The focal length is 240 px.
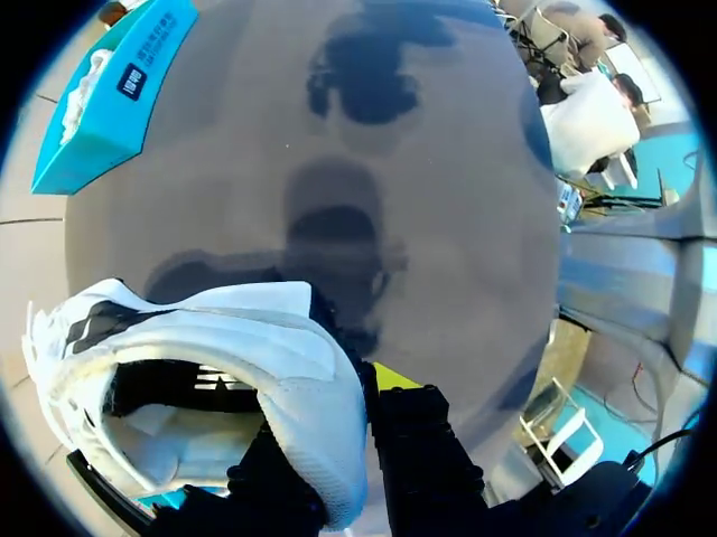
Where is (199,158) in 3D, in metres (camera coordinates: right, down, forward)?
(-0.194, -0.143, 0.220)

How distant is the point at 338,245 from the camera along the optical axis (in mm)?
250

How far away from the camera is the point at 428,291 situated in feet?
0.868

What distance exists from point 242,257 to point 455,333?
0.272 meters

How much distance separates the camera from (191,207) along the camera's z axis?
228mm

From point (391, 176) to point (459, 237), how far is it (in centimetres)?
10.7

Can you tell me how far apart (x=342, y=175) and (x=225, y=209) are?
0.452ft

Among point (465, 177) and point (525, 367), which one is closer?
point (465, 177)

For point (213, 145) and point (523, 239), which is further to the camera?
point (523, 239)

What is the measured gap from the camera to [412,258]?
0.258 metres

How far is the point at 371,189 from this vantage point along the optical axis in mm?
243

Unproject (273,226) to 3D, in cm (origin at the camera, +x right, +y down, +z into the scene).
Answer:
(-8.9, -5.1, 24.1)

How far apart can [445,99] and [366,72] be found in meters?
0.107

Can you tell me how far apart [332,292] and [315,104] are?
223mm

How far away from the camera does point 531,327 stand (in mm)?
287

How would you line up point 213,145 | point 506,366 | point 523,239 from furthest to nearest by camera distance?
point 506,366, point 523,239, point 213,145

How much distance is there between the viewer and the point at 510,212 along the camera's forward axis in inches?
10.18

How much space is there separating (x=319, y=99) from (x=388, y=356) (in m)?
0.322

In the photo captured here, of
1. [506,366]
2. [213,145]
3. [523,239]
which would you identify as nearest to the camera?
[213,145]

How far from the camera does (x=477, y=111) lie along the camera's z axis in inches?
9.27

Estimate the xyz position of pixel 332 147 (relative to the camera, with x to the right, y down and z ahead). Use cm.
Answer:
(-2.7, -14.0, 23.3)

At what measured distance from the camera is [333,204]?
0.243 m

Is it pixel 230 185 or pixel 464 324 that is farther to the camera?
pixel 464 324
